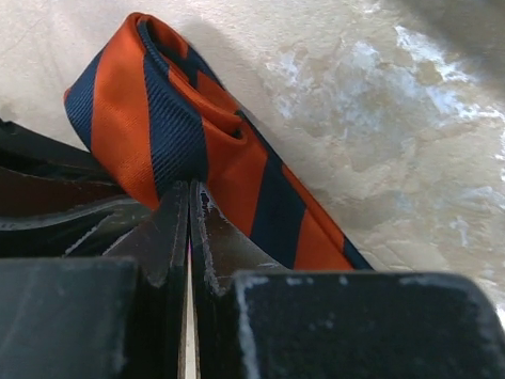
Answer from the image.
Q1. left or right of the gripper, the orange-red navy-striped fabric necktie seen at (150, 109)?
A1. Left

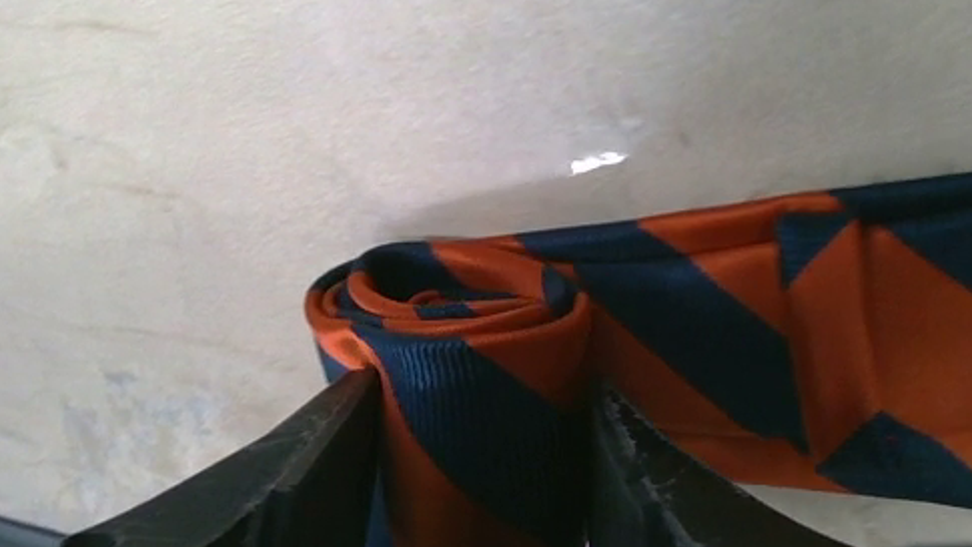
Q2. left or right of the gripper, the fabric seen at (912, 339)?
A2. Right

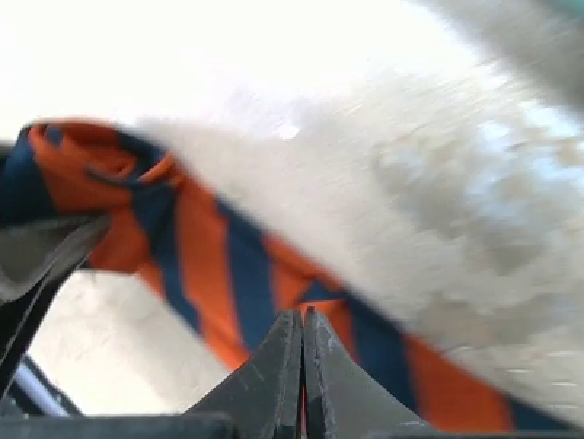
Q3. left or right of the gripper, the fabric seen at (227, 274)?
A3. Left

